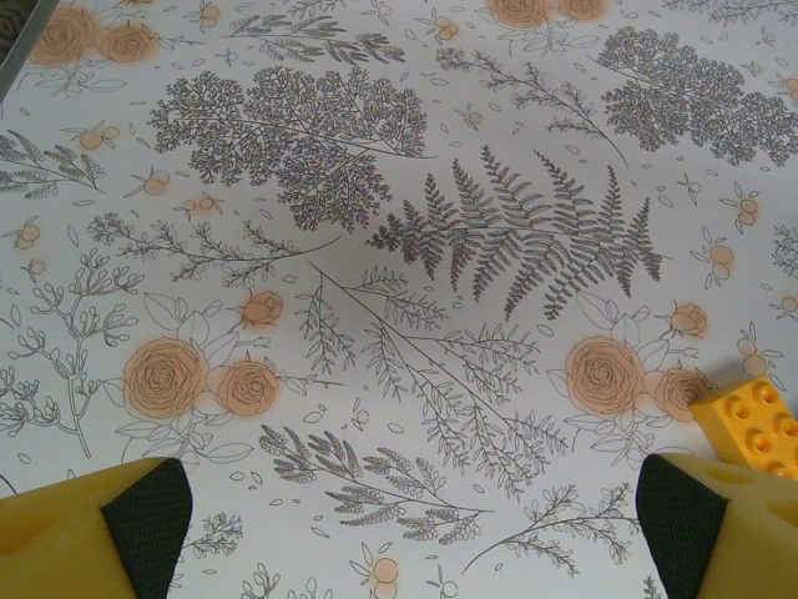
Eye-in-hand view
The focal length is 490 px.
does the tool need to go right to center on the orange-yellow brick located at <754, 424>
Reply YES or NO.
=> YES
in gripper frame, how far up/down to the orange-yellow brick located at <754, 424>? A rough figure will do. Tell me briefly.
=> You'd move 7cm down.
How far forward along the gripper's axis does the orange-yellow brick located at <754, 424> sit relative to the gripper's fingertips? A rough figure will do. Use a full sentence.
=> For the fingertips to be even with the orange-yellow brick located at <754, 424>, the arm must advance 10cm.
